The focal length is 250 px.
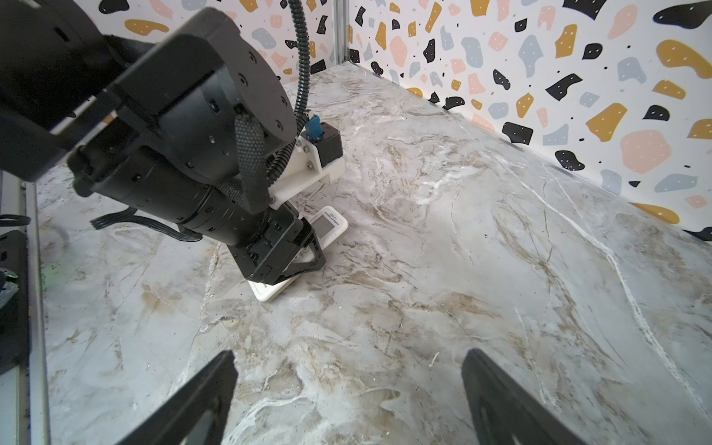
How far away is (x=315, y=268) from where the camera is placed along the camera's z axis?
0.29m

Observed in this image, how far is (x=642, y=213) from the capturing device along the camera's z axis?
39.1 centimetres

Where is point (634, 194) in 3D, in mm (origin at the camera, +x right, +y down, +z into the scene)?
(456, -44, 420)

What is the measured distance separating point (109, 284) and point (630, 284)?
2.111 feet

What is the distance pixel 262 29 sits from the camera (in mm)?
590

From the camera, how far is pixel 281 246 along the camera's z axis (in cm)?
22.1

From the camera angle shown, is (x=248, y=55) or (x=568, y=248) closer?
(x=248, y=55)

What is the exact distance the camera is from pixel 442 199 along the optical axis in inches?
15.66

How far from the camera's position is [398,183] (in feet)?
1.38

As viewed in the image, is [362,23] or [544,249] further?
[362,23]

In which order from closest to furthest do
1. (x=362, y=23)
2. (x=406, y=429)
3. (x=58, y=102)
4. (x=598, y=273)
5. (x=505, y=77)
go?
(x=58, y=102) → (x=406, y=429) → (x=598, y=273) → (x=505, y=77) → (x=362, y=23)

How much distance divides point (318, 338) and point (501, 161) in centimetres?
41.7

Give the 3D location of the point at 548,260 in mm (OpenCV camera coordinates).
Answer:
(253, 47, 335)

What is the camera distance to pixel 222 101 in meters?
0.12

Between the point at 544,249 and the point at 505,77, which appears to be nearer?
the point at 544,249

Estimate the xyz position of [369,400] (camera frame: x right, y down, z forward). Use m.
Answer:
(0.012, 0.158, 0.239)

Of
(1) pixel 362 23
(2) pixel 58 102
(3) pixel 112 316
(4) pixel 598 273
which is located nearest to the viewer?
(2) pixel 58 102

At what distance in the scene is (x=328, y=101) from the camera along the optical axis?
22.69 inches

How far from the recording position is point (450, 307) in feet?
0.97

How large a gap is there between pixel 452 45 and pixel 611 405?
0.58m

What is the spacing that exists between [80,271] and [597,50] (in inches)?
30.46

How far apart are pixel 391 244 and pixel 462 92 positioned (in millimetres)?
406

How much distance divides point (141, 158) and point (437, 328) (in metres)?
0.29
